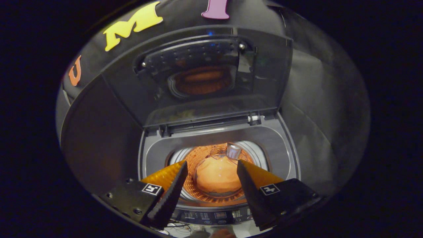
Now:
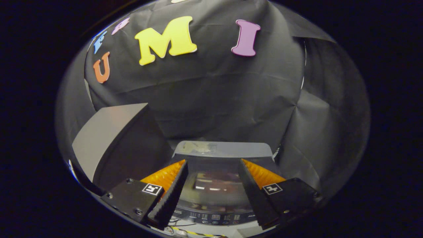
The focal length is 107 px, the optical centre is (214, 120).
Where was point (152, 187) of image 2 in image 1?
on the gripper
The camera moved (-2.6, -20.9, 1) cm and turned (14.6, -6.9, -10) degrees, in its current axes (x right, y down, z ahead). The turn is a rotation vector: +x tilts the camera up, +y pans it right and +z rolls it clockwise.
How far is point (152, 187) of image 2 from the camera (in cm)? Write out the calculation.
In image 1: it moves with the camera, so can't triangulate
Depth: about 6.1 cm
